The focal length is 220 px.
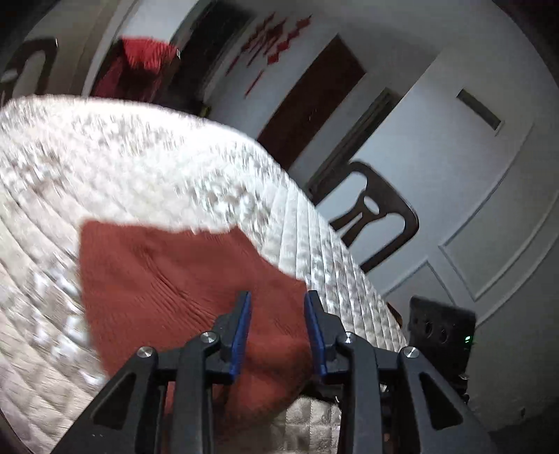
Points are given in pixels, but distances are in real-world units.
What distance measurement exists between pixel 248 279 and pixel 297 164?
311.4 cm

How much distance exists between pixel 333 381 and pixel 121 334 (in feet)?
0.456

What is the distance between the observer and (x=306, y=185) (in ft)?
10.182

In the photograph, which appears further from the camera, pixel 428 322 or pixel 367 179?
pixel 367 179

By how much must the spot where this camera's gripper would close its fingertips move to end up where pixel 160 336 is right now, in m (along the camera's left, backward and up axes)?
(0.085, 0.000, -0.036)

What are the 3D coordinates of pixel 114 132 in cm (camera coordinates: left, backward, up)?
(30.0, -27.7, 20.0)

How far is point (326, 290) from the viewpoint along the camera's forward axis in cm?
33.1

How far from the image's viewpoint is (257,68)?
2.079m

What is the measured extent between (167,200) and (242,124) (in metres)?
2.515

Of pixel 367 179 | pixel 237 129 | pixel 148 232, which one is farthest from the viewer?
pixel 237 129

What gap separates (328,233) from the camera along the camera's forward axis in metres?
0.481

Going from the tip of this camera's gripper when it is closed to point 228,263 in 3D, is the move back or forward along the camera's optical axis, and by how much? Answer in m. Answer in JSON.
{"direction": "forward", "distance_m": 0.095}

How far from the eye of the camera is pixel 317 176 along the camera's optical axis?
9.798ft

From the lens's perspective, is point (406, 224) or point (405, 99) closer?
point (406, 224)

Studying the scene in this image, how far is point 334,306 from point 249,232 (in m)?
0.172

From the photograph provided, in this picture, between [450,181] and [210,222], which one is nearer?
[210,222]

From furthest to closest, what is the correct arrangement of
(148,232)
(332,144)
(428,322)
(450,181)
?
(332,144)
(450,181)
(148,232)
(428,322)

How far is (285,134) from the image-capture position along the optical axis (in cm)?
262.9

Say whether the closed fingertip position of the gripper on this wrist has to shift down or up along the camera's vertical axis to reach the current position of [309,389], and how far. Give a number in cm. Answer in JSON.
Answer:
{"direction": "down", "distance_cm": 8.0}

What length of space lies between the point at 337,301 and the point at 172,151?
39.6 centimetres

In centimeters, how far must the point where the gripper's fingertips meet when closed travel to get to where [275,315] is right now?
9.1

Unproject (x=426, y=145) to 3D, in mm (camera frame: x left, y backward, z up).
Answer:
(-1015, -1081, 640)

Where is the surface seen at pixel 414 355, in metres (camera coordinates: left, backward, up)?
(-0.054, -0.062, -0.045)

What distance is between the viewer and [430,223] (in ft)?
3.714

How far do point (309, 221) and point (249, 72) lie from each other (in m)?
2.777

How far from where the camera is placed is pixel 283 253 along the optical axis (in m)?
0.332

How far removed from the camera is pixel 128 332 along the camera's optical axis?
116 mm
